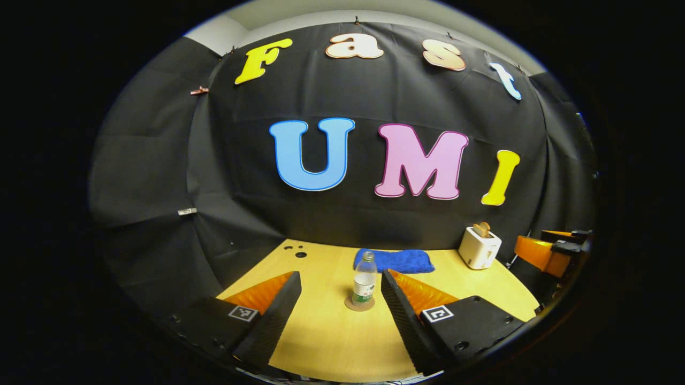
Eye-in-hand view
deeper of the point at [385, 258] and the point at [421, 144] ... the point at [385, 258]
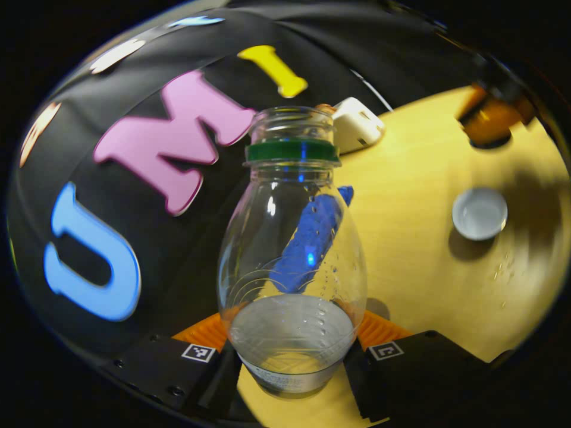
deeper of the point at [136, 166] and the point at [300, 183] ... the point at [136, 166]
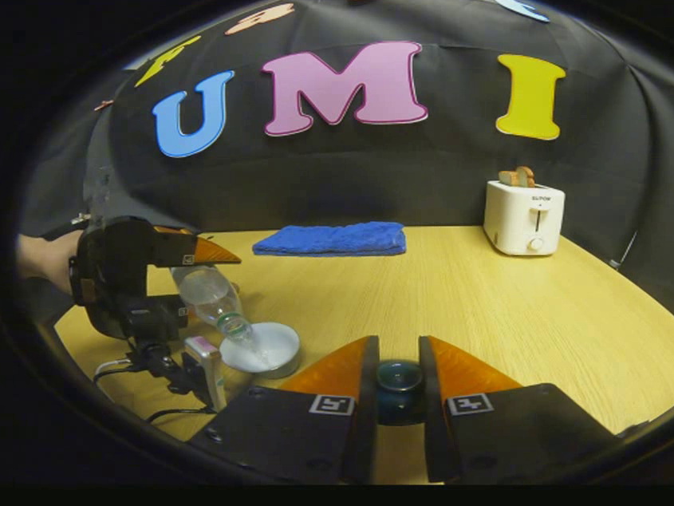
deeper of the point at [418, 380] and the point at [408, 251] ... the point at [408, 251]
